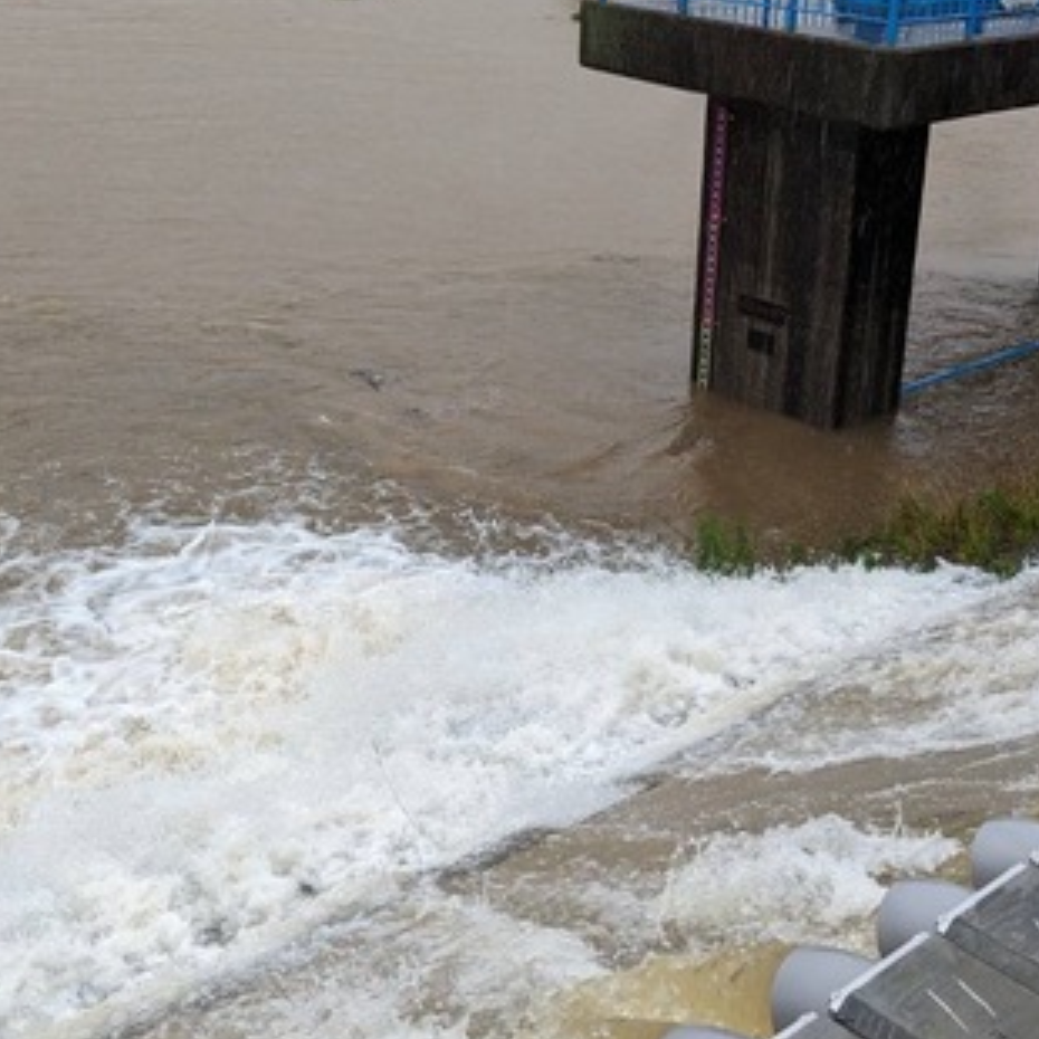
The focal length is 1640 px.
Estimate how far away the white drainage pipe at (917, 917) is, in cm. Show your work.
Edges: (875, 945), (972, 893)
Physical size ≈ 31.7 cm
Apparent size = √((972 − 875)² + (945 − 893)²) = 110 px
Depth = focal length × physical size ÷ apparent size = 1640 × 31.7 ÷ 110 = 472.6 cm
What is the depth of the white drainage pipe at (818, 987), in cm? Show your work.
Edges: (774, 1031), (861, 954)
Physical size ≈ 32.2 cm
Apparent size = √((861 − 774)² + (1031 − 954)²) = 116 px
Depth = focal length × physical size ÷ apparent size = 1640 × 32.2 ÷ 116 = 455.2 cm
